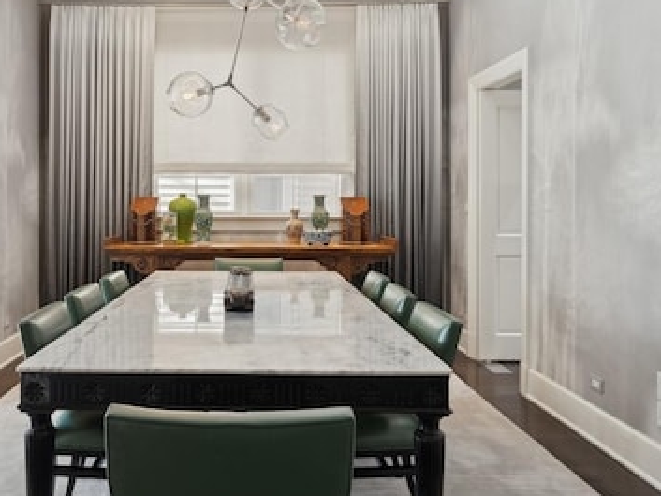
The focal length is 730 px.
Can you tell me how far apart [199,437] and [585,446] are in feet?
8.99

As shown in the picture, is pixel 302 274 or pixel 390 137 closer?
pixel 302 274

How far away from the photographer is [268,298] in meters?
2.95

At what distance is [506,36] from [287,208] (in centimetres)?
229

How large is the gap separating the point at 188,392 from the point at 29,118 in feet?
14.0

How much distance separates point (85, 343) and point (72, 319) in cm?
61

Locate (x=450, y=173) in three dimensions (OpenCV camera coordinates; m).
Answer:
(0.93, -0.60, 5.95)

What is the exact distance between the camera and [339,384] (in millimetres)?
1804

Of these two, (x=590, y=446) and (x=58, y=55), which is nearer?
(x=590, y=446)

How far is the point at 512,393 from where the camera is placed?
14.8 feet

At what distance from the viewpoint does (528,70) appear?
4.31 meters

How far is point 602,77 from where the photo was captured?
3.47 metres

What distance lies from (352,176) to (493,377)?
6.48 feet

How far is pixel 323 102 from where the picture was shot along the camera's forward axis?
5985 millimetres

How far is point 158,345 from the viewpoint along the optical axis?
1.99m

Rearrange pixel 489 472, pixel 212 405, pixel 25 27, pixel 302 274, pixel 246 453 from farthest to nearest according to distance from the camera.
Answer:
pixel 25 27 → pixel 302 274 → pixel 489 472 → pixel 212 405 → pixel 246 453

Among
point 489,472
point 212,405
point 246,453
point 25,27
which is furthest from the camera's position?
point 25,27

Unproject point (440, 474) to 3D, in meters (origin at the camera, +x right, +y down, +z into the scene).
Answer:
(0.27, 0.58, 1.96)

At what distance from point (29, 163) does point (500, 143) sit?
3499 millimetres

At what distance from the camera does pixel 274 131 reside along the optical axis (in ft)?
12.2

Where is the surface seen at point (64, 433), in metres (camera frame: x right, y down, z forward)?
(-0.80, 0.56, 2.15)

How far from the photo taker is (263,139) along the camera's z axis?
5918 millimetres

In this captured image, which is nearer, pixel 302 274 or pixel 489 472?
pixel 489 472
